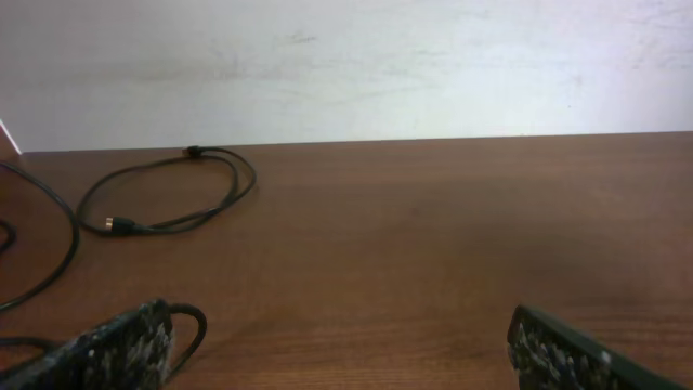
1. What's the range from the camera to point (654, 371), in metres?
0.255 m
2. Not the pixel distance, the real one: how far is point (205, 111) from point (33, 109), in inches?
11.5 in
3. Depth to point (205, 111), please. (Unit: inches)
23.5 in
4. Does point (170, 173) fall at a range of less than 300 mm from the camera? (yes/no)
no
